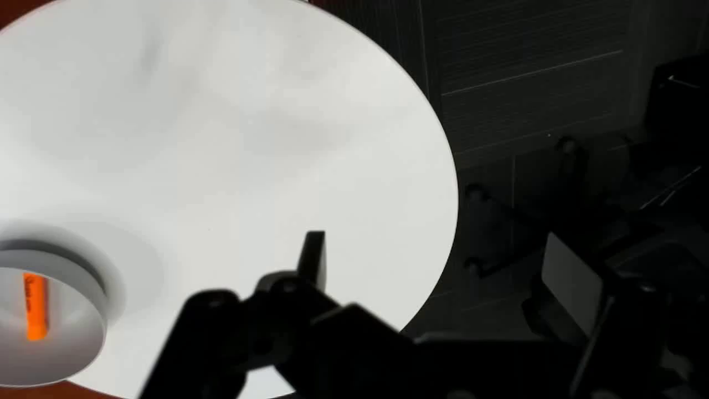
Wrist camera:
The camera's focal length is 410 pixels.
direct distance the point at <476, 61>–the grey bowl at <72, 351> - 122.9 cm
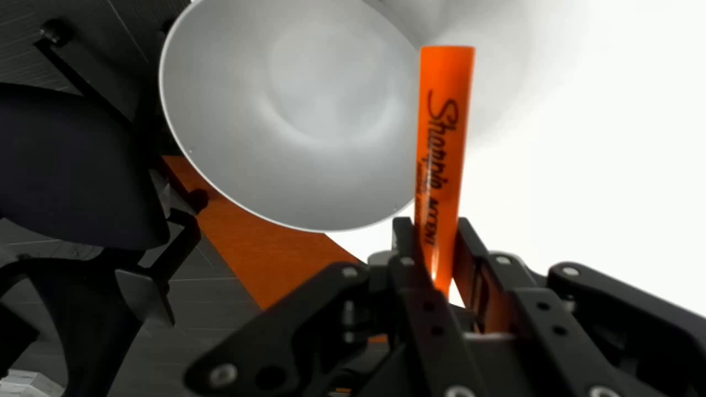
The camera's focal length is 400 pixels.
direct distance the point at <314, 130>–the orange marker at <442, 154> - 19.3 cm
